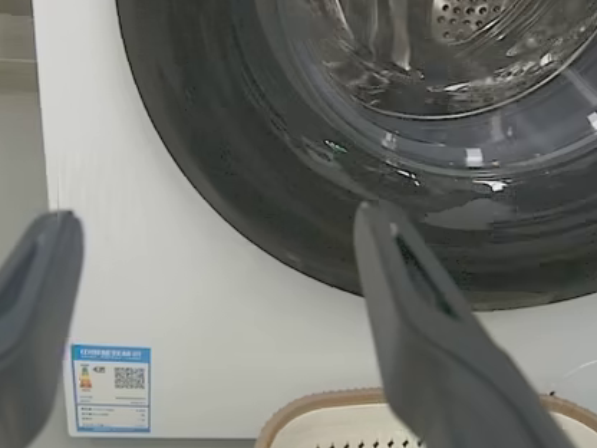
[request] What's the 3D distance the spot at pixel (292, 68) to the spot at pixel (167, 442) (centimeters)? Number only.
[reply] 36.4
[request] Measure how far the spot at pixel (6, 5) and the spot at pixel (118, 30) are from each other. Answer in centimeters. Number only.
[reply] 72.8
[request] If I drew a straight line from the spot at pixel (383, 282) to the spot at pixel (319, 82), how long would it be (centimeters)? Number only.
[reply] 37.9
